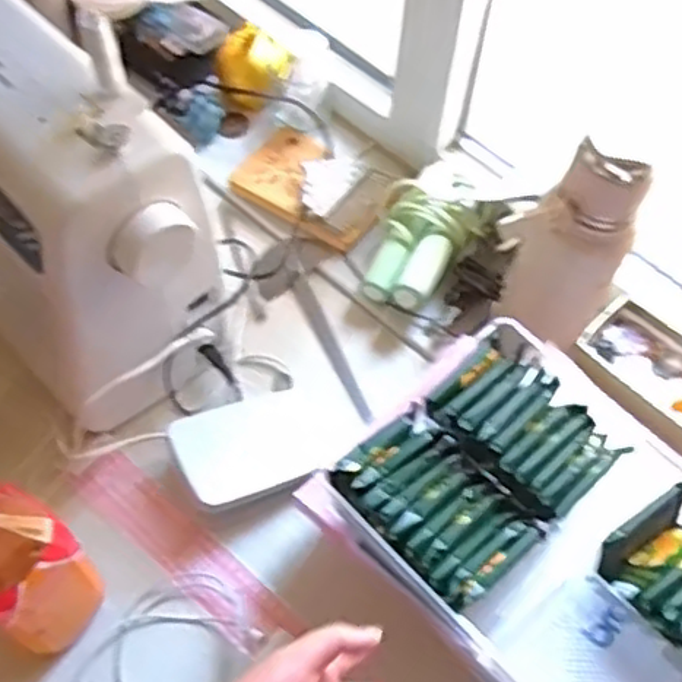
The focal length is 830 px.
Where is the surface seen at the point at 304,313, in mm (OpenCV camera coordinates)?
(-39, -28, 891)

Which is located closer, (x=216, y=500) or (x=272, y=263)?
(x=216, y=500)

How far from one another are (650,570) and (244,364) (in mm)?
439

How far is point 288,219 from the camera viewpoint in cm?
96.1

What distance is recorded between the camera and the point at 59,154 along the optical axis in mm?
585

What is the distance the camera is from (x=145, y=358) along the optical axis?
2.445ft

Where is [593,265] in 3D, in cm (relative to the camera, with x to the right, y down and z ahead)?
(21.7, -6.4, 72.9)

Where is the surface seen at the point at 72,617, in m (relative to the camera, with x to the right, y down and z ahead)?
(-0.214, 0.219, 0.641)

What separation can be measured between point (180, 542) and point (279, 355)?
218 millimetres

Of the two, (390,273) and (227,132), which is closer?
(390,273)

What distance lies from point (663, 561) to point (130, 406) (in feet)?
1.596

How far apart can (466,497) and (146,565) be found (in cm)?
31.4

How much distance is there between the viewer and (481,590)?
55.0cm

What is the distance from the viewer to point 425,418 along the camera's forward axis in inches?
24.31

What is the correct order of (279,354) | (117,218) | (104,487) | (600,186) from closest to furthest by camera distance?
1. (117,218)
2. (600,186)
3. (104,487)
4. (279,354)

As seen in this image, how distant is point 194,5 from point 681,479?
77.4cm

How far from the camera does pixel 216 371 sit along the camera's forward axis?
2.691 feet

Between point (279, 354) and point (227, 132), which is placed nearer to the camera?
point (279, 354)

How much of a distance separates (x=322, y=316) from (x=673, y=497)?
16.43 inches

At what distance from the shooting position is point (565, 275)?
0.744 meters

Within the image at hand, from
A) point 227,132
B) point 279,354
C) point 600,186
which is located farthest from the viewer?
point 227,132

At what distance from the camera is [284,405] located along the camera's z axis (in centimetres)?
80.9

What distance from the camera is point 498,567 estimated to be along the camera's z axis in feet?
1.830
